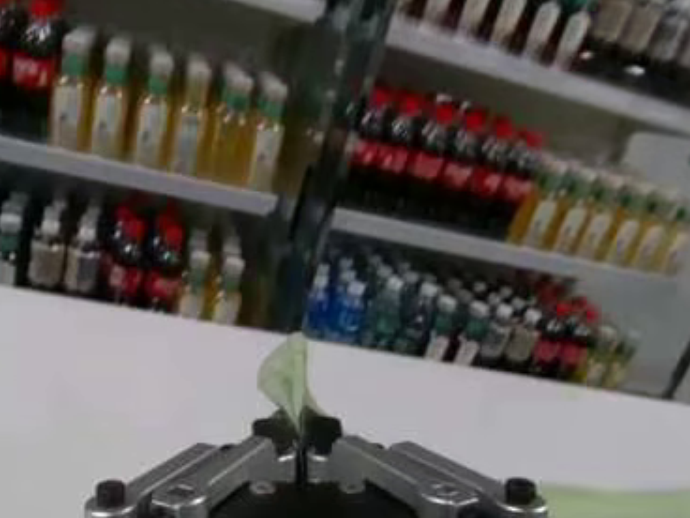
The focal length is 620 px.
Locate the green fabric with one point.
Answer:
[287, 381]

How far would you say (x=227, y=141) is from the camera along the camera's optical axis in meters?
1.147

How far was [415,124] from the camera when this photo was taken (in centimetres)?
126.7

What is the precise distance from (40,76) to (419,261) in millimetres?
969

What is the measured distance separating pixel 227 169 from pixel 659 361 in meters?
1.143

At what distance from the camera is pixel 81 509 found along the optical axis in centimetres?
27.3

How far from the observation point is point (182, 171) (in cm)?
112.7

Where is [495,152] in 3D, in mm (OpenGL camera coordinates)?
(304, 217, -1321)

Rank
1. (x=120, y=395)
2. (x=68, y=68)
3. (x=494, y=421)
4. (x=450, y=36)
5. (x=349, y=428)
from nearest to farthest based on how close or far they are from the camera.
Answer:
(x=120, y=395)
(x=349, y=428)
(x=494, y=421)
(x=68, y=68)
(x=450, y=36)

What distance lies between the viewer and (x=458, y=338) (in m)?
1.426

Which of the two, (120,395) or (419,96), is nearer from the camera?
(120,395)

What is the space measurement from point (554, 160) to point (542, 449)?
1022 millimetres

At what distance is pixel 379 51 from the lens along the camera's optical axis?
106.6cm

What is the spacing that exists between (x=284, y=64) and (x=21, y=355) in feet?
3.588

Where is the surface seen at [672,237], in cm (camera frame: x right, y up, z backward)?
(73.3, 4.8, -150.1)

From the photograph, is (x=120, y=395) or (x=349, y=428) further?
(x=349, y=428)

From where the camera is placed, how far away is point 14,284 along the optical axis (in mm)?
1076

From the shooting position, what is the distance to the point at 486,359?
1449 millimetres
